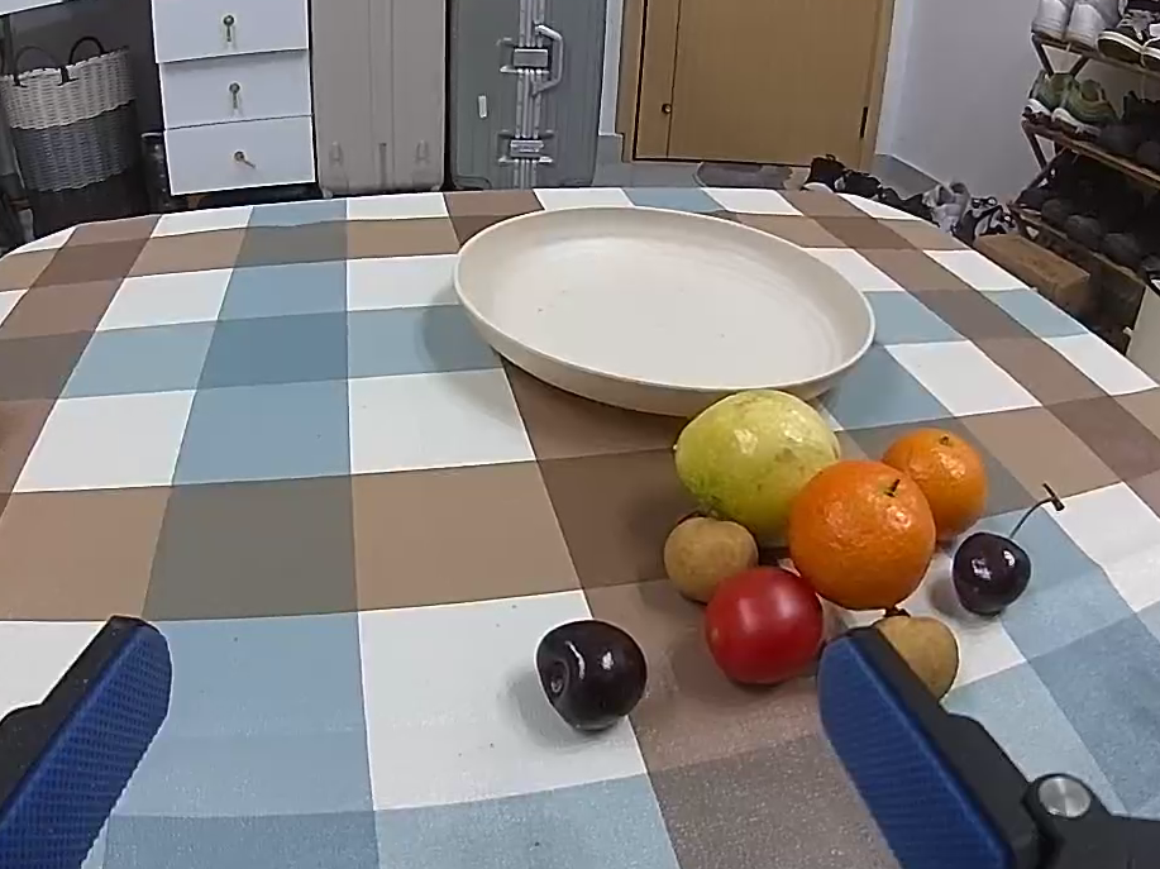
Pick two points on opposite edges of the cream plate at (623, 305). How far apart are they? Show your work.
Real size ≈ 22.8 cm
Edges: (455, 283), (872, 340)
Size in the image = √((872 − 455)² + (340 − 283)²) = 421 px
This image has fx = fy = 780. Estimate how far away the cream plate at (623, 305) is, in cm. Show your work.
Distance = focal length × real size ÷ size in the image = 780 × 22.8 ÷ 421 = 42.2 cm
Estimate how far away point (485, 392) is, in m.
0.385
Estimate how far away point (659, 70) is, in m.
2.542
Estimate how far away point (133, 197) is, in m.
2.038
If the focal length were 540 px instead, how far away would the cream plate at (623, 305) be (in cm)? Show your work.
Distance = focal length × real size ÷ size in the image = 540 × 22.8 ÷ 421 = 29.2 cm
